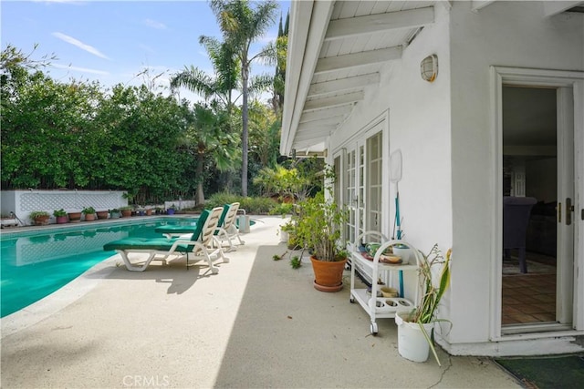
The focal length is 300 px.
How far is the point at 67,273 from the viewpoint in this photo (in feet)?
19.0

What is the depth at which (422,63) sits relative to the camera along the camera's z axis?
266 cm

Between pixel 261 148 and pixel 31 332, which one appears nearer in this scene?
pixel 31 332

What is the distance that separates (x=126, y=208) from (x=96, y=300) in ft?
41.4

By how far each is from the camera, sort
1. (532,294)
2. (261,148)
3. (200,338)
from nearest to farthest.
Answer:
(200,338)
(532,294)
(261,148)

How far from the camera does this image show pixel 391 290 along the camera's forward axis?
3320 millimetres

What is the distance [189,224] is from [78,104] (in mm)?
7178

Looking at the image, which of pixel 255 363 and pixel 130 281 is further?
pixel 130 281

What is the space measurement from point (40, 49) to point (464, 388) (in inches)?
549

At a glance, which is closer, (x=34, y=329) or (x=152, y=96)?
(x=34, y=329)

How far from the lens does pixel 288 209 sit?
276 inches

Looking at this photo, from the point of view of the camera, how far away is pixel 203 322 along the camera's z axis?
10.1ft

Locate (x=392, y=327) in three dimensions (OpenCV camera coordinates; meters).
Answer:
(0.99, 1.31, 2.96)

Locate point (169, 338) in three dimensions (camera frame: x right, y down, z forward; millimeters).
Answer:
(-1113, 1308, 2732)

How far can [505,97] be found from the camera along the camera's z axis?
4160mm

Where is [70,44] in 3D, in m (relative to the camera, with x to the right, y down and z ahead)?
(-8.23, -5.60, 11.20)

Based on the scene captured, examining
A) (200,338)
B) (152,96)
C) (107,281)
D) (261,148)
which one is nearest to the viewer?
(200,338)

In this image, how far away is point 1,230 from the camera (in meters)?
10.2

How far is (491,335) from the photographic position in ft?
7.88

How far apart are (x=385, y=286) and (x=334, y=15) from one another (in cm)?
300

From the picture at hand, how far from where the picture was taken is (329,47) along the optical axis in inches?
115

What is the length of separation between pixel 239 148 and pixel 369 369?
673 inches

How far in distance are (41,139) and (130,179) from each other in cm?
393
